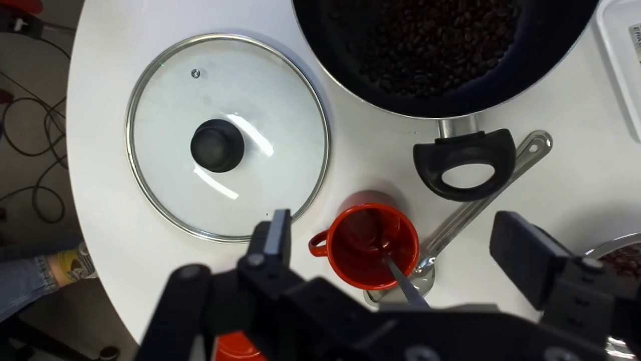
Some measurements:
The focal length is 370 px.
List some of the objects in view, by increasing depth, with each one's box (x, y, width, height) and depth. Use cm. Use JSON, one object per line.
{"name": "black frying pan", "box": [292, 0, 306, 202], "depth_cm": 34.7}
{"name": "metal spoon", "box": [384, 253, 46, 56], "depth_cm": 35.5}
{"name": "glass pot lid", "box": [126, 34, 204, 208], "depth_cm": 40.4}
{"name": "metal ladle", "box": [364, 130, 189, 177], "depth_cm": 41.3}
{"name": "red mug", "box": [308, 191, 111, 99], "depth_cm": 44.5}

